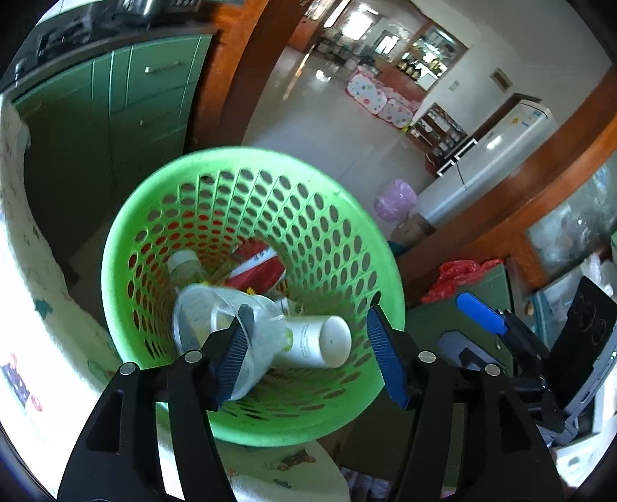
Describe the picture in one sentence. A black gripper with blue pads is held over a green perforated basket containing cups and other discarded items, with a kitchen and another room around it.
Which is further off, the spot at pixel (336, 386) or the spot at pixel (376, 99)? The spot at pixel (376, 99).
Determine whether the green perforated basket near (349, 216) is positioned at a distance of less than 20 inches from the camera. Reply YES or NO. YES.
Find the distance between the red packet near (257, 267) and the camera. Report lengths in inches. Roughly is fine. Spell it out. Eleven inches.
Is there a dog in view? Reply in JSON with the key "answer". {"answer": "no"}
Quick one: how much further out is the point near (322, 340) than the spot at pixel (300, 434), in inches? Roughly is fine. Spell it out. Three inches.
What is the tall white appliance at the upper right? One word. Refrigerator
